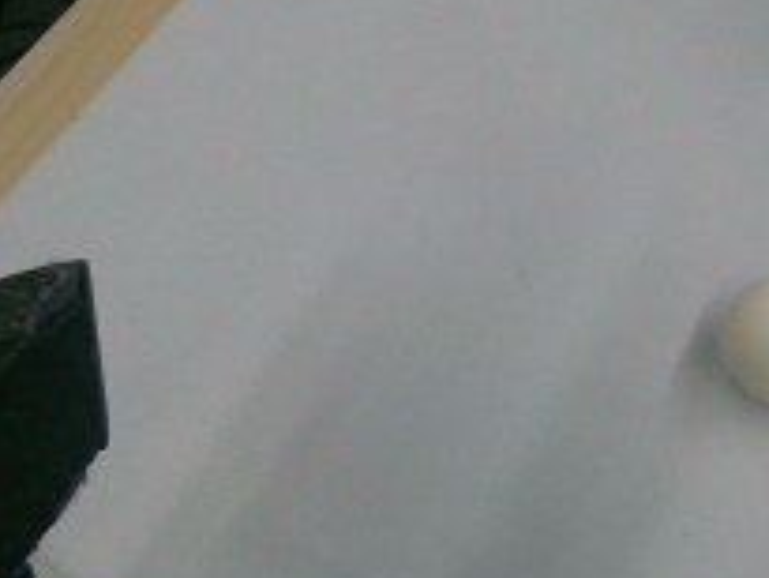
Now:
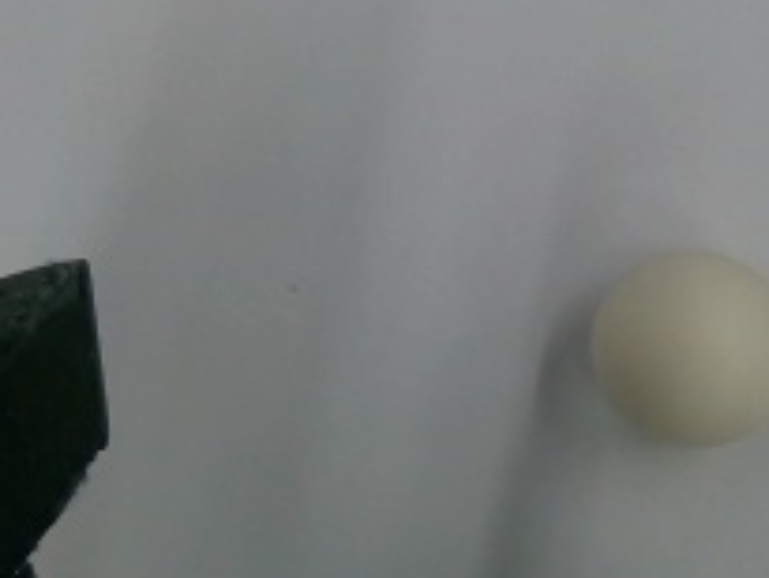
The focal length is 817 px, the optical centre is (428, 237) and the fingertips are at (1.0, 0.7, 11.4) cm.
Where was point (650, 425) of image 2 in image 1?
[749, 386]
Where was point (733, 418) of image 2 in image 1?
out of view
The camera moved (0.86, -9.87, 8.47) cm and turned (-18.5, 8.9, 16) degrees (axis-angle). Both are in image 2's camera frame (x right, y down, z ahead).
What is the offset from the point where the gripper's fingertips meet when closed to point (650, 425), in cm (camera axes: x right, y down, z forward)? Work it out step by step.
Same point in image 1: (749, 386)
Lens distortion: small
Without the rotation = (749, 386) rotated by (18.5, -8.9, -16) degrees = (604, 48)
Shift in y = 48 - 425 = -377 px
Pixels from centre = 48 - 237 = -189 px
Depth = (focal length · move down - pixels from centre · move ahead) / shift = (817 · (-9.87) - (-189) · 8.47) / (-377) = (-8063.79 - (-1600.83)) / (-377) = -6462.96 / (-377) = 17.1 cm
Right of the camera = (x - centre x) · depth / focal length = (650 - 428) · 17.1 / 817 = 4.6 cm
Down from the camera = (y - centre y) · depth / focal length = (425 - 237) · 17.1 / 817 = 3.9 cm
Offset = (right, down, depth) - fingertips = (4.6, 3.9, 17.1) - (1.0, 0.7, 11.4) = (3.6, 3.2, 5.7) cm
Between the fingers? no
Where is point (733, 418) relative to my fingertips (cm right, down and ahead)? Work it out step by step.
Same point in image 1: out of view, so can't triangulate
Depth by eye ≈ 15.9 cm
Right of the camera = (x - centre x) · depth / focal length = (733 - 428) · 15.9 / 817 = 5.9 cm
Down from the camera = (y - centre y) · depth / focal length = (418 - 237) · 15.9 / 817 = 3.5 cm
Offset = (right, down, depth) - fingertips = (5.9, 3.5, 15.9) - (1.0, 0.7, 11.4) = (4.9, 2.8, 4.5) cm
Between the fingers? no
